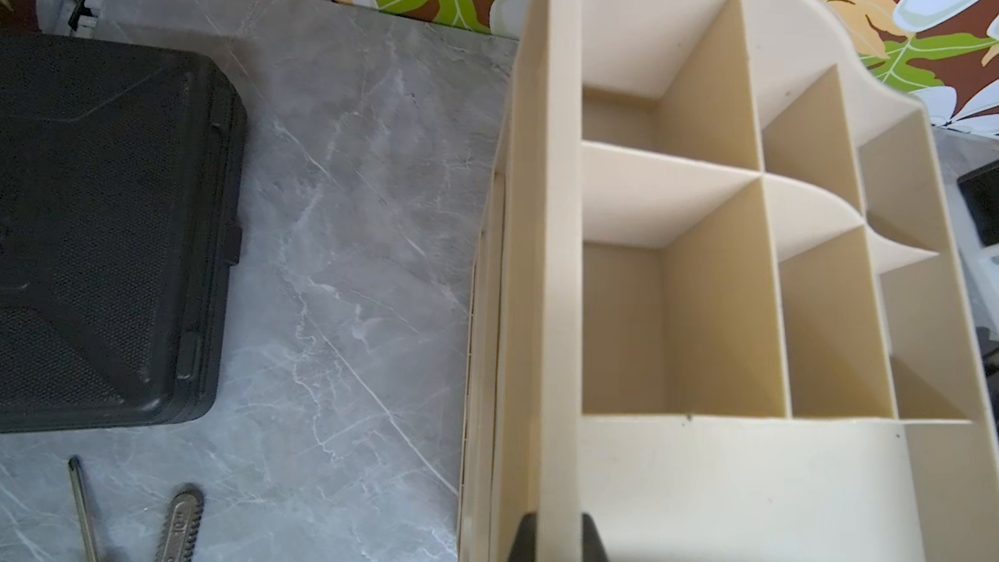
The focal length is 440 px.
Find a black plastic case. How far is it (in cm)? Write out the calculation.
Location: (92, 138)
Endpoints: (90, 41), (90, 427)
Apparent span = 427 − 41 = 386 px
Actual span ≈ 22.8 cm
Distance = focal length × actual span / apparent span = 440 × 22.8 / 386 = 26.0 cm
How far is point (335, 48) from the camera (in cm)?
39.0
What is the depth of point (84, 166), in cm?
26.4
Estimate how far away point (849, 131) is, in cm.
15.3
